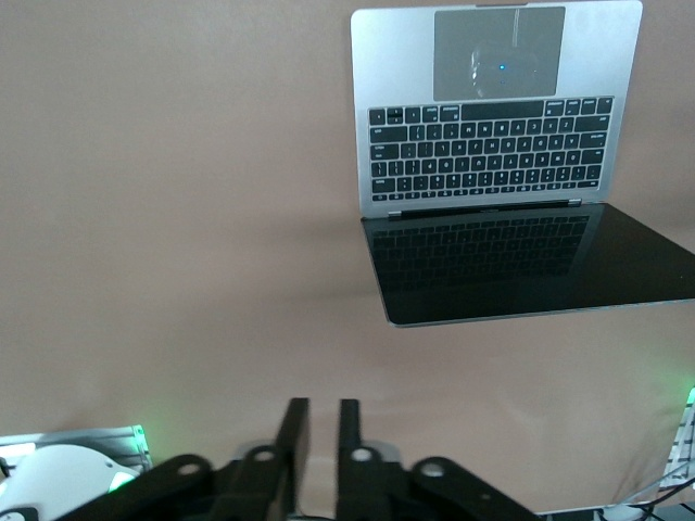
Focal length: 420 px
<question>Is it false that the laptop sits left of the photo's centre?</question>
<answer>Yes</answer>
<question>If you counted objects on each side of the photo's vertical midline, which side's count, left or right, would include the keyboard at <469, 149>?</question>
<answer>Right</answer>
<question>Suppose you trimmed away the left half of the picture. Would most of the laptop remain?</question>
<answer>Yes</answer>
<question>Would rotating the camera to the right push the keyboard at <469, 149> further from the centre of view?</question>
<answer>No</answer>
